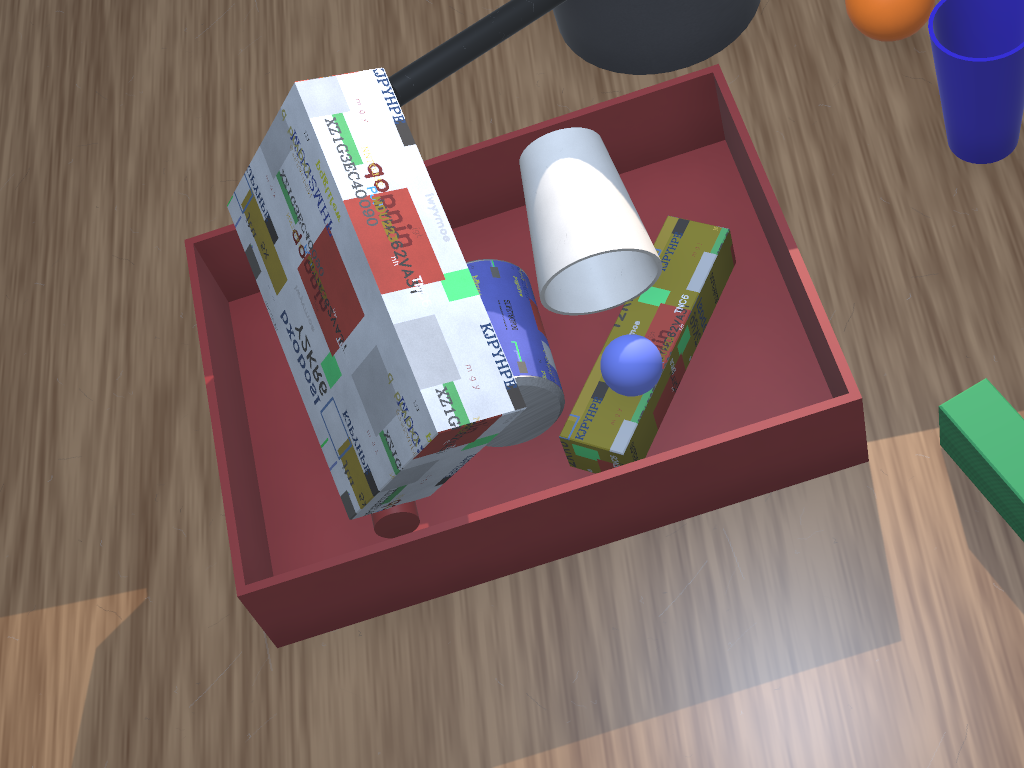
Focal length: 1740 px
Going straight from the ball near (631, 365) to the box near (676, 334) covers 0.06m.
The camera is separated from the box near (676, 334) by 1.15m.
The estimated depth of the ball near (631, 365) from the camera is 1.10m.
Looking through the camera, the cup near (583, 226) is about 1.11m away.
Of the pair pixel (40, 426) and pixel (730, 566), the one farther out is pixel (40, 426).
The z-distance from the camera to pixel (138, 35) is 1.50m.
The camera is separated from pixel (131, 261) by 1.35m.
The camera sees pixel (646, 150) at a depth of 1.27m.
